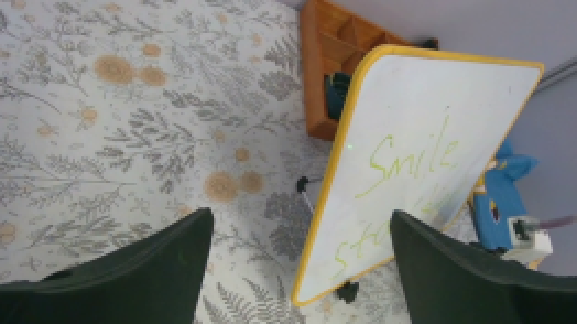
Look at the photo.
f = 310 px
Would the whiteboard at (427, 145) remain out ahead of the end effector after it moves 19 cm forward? no
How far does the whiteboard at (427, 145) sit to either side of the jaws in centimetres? The horizontal offset in the image from the tool tip to the whiteboard at (427, 145) is 12.2 cm right.
